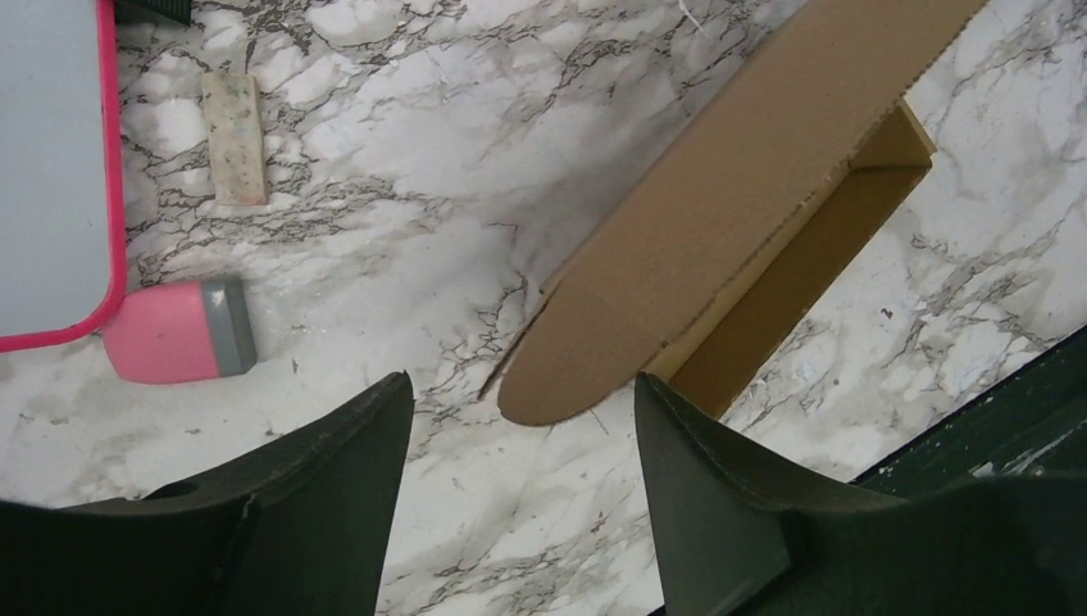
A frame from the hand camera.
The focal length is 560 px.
(1) Give me the longest visible dimension of the small beige block. No need to be exact.
Solution: Approximately 5 centimeters.
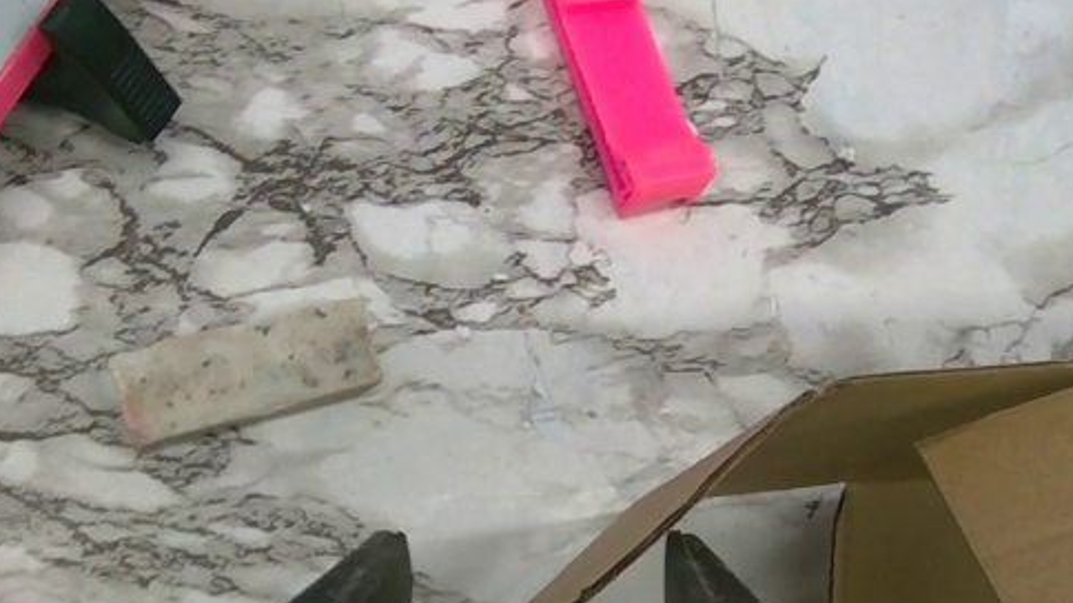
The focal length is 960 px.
(2) Give me the longest visible dimension of the small beige speckled bar. No need to be exact.
Solution: Approximately 5 centimeters.
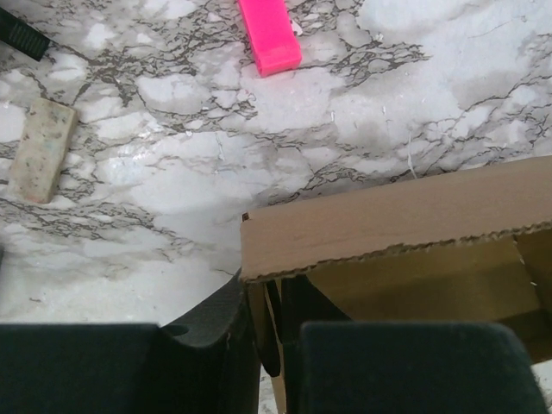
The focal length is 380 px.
(3) Give me the longest visible dimension of the eraser block seen at x=51, y=120. No need to be exact.
Solution: Approximately 5 centimeters.
